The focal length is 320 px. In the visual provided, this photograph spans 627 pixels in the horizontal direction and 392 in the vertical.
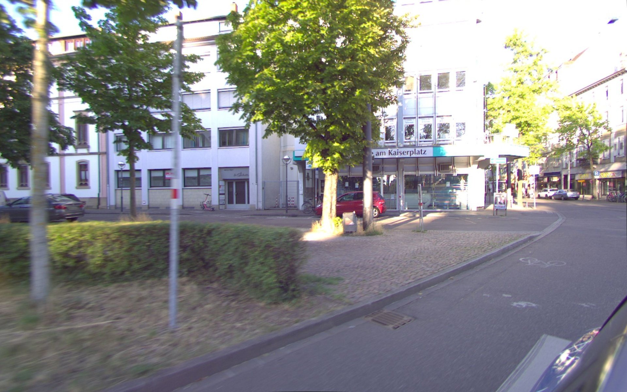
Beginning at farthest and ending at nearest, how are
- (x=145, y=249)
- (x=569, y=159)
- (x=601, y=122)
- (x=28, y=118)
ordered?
(x=569, y=159), (x=601, y=122), (x=28, y=118), (x=145, y=249)

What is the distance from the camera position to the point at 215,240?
4955 millimetres

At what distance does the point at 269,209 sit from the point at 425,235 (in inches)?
585

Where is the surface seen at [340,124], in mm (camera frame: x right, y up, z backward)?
(975, 2023, -10145)

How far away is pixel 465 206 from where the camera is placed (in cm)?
2172

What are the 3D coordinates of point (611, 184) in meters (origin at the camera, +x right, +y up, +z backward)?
(40.35, 1.03, -43.33)

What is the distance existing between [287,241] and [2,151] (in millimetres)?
13333

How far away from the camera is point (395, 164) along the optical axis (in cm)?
2267

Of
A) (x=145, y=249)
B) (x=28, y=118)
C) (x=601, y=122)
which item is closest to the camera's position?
(x=145, y=249)

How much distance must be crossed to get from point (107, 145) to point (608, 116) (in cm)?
5297

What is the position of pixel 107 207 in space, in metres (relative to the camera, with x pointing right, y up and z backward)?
(-16.91, -1.24, -27.14)

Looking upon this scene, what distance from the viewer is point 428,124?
2565 cm

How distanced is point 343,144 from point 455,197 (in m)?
18.0

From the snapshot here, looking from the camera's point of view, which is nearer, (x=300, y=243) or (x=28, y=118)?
(x=300, y=243)

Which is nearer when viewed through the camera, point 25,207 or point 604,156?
point 25,207

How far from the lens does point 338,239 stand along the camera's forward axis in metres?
9.77

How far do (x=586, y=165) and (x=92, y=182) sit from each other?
6252cm

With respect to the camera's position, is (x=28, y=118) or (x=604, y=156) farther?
(x=604, y=156)

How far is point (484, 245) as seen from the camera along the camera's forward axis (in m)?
8.13

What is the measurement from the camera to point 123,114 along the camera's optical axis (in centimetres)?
1201

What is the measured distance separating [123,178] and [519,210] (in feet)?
101

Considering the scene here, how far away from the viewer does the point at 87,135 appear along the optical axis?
2750 centimetres

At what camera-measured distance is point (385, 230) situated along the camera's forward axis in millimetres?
11689
